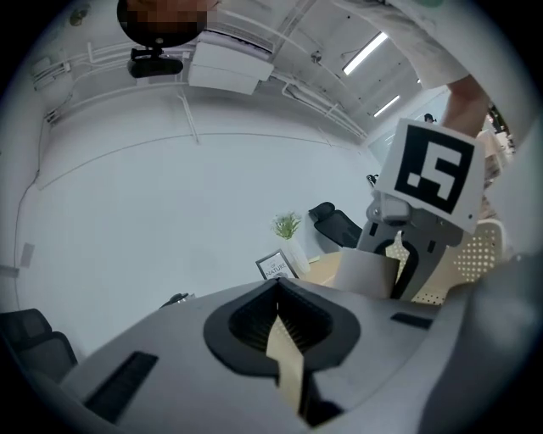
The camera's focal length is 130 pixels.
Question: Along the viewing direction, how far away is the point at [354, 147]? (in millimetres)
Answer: Around 3621 millimetres.

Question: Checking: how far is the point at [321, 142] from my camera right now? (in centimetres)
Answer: I'd say 226.5 centimetres.

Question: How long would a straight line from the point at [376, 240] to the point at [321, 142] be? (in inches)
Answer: Estimated: 109.2 inches.

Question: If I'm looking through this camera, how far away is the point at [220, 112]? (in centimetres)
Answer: The depth is 123.0 centimetres.

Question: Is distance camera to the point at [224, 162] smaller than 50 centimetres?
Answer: No.

